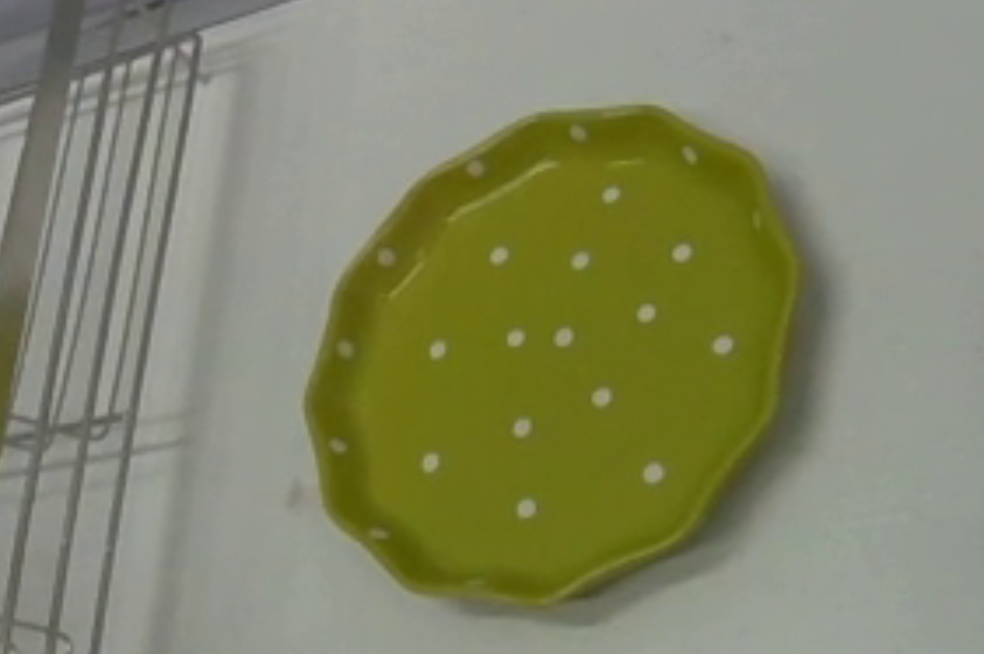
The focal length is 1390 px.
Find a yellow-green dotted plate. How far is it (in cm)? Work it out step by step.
Pixel: (541, 393)
Edge pixels: (396, 576), (706, 136)
Size in pixels = √((706 - 396)² + (576 - 136)²) = 538 px
Real size ≈ 19.2 cm
Depth = focal length · real size / size in pixels = 1390 · 19.2 / 538 = 49.6 cm
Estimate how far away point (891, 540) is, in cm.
43.3
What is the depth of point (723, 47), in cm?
52.7
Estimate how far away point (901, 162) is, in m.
0.477
